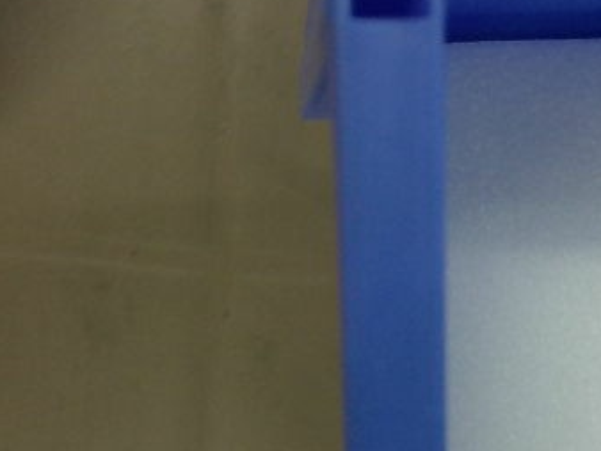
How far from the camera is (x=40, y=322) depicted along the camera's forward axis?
1.133ft

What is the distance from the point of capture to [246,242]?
1.108 feet

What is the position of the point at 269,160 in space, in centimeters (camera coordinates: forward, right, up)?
(33.4, -1.2, 2.6)

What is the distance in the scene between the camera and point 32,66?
0.336m

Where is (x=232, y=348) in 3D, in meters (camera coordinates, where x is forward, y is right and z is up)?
(0.342, -0.029, -0.052)

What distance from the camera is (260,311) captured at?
0.340m

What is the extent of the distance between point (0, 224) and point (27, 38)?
0.075m

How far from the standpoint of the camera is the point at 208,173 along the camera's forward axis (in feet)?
1.102

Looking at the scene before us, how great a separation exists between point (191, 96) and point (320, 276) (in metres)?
0.088

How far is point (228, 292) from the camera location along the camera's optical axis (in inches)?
13.38

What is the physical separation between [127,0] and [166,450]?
0.602 feet

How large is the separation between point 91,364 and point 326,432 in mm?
103

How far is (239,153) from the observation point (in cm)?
33.5

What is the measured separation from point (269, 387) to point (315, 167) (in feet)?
0.308

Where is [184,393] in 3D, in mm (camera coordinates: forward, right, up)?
(345, -49, -71)

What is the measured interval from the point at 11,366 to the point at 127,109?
0.388ft

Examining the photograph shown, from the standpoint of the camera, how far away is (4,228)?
0.343 meters

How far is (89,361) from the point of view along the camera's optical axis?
346mm
